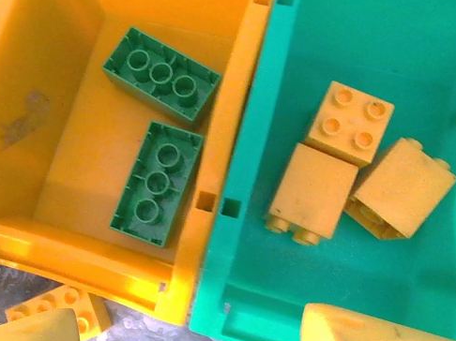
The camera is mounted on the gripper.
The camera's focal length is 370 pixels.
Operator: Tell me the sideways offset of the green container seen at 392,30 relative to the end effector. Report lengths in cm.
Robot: For the green container seen at 392,30: 10.2 cm to the right.
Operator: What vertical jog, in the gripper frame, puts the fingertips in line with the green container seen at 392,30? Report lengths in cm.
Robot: The up/down offset of the green container seen at 392,30 from the tool axis, in the gripper's own frame, is 6.5 cm up.
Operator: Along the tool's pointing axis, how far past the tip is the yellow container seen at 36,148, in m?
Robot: That'd be 0.128 m.
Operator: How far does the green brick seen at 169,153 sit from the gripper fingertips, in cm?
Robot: Around 12.4 cm to the green brick seen at 169,153.
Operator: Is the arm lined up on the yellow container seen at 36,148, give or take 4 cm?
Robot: No.
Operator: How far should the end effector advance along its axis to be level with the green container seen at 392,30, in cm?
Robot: 12.6 cm forward.
